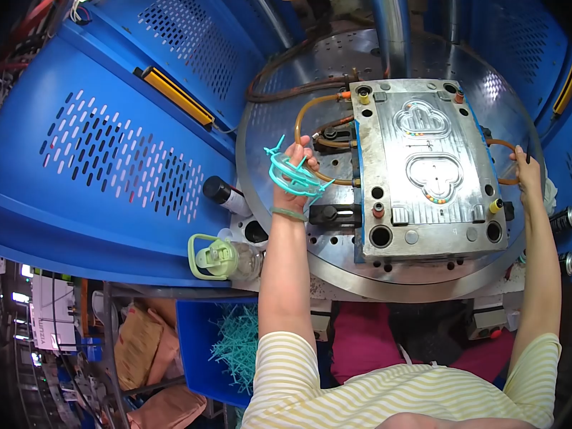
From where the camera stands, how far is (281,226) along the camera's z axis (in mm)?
399

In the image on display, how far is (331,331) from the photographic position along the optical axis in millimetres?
591

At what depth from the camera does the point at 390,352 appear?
18.68 inches

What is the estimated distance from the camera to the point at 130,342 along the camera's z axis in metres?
1.34

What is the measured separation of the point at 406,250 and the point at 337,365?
0.43 m

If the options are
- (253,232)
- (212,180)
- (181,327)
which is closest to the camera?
(212,180)

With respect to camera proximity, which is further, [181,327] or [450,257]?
[181,327]

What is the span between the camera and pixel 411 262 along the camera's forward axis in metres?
0.41

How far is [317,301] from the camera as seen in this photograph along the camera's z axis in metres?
0.65

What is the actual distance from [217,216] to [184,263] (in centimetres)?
24.3

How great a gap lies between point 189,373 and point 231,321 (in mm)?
415

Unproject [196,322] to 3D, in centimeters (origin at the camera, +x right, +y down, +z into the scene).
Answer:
(-48.6, 58.5, 101.7)

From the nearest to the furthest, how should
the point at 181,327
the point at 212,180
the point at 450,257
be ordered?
the point at 450,257
the point at 212,180
the point at 181,327

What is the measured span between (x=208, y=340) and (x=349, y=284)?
93.7 centimetres

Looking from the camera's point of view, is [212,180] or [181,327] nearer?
[212,180]

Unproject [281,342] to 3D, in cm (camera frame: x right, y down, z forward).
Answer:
(-0.7, 18.5, 27.9)

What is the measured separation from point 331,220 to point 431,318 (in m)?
0.87

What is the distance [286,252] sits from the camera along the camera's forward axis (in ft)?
1.25

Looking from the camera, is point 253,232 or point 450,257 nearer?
point 450,257

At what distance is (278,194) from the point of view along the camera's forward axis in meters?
0.41

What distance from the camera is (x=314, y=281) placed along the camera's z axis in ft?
1.94

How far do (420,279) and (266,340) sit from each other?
0.35 meters

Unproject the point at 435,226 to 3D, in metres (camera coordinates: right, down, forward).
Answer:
(0.217, 0.016, 0.265)
